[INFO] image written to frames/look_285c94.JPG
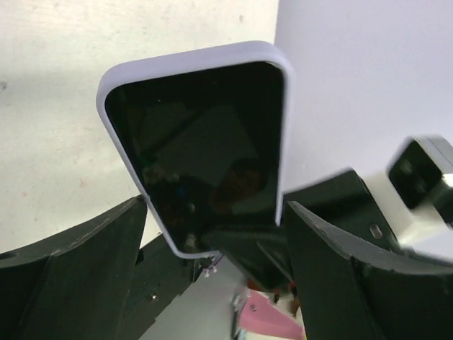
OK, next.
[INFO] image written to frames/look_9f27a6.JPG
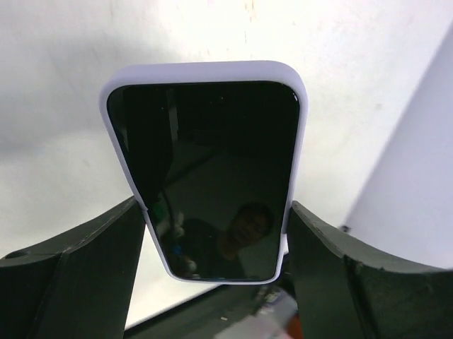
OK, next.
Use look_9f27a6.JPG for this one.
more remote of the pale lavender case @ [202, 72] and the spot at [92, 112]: The spot at [92, 112].
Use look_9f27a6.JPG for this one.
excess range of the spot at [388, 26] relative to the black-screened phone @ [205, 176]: 27 cm.
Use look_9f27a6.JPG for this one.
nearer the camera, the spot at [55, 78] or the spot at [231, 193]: The spot at [231, 193].
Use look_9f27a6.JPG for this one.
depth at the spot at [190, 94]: 9 cm.
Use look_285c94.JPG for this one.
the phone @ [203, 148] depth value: 13 cm.
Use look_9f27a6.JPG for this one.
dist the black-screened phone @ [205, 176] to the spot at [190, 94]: 4 cm.
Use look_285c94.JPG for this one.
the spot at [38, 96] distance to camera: 22 cm.
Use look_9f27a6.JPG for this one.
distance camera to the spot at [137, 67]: 10 cm.
